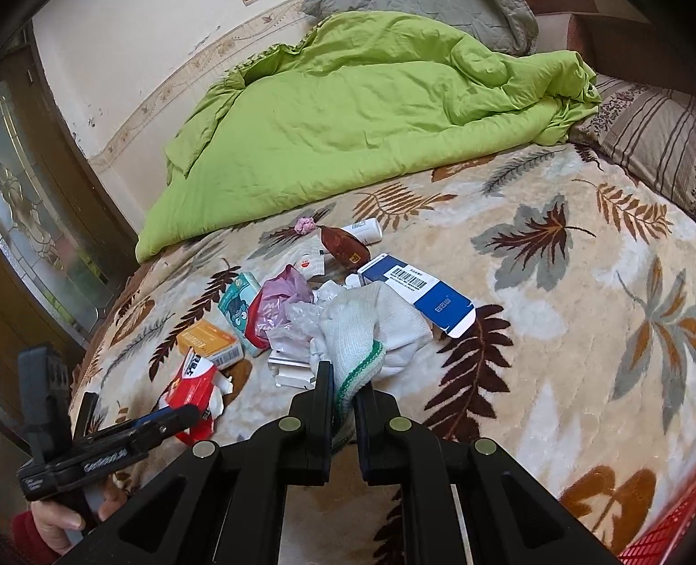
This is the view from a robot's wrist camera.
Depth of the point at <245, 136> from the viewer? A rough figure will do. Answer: Roughly 56 centimeters.
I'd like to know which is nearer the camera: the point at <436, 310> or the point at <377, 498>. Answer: The point at <377, 498>.
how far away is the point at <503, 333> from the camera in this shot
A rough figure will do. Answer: Roughly 19 centimeters.
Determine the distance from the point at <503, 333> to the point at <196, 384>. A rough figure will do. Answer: Roughly 26 centimeters.
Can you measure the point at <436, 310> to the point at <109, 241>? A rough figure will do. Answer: Roughly 132 centimeters.
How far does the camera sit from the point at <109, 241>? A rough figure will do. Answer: Roughly 88 centimeters.
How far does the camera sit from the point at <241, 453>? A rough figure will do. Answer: Roughly 6 centimeters.
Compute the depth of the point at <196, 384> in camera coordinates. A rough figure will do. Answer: Roughly 21 centimeters.
